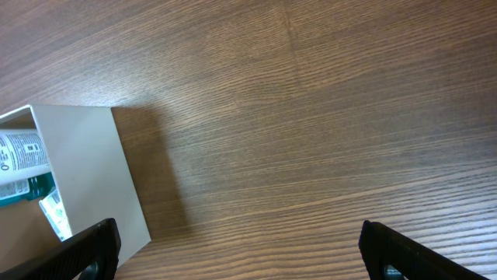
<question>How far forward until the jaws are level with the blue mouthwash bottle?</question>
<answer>18.8 cm</answer>
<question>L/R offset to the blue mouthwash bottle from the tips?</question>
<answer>27.7 cm left</answer>
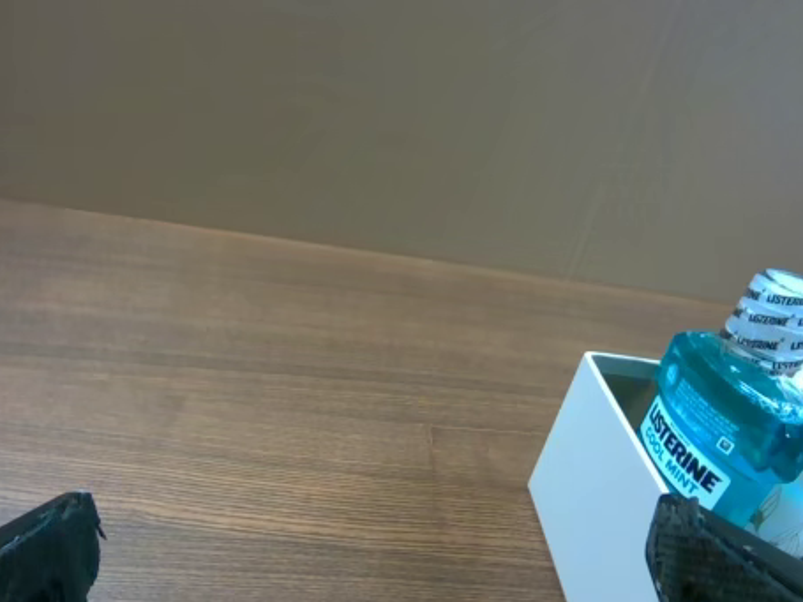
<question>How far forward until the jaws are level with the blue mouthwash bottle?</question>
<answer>12.2 cm</answer>
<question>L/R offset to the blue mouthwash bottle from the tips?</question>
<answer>14.9 cm right</answer>
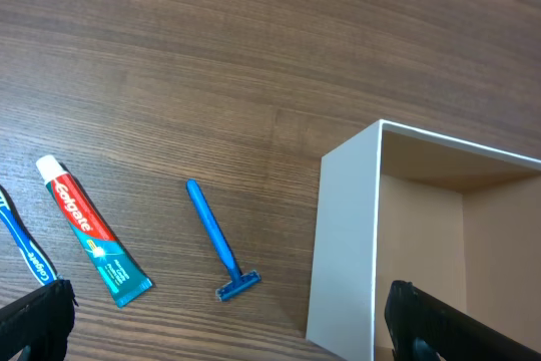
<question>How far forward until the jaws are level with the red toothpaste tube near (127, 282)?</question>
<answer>14.1 cm</answer>
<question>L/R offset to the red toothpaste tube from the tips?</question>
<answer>8.9 cm left</answer>
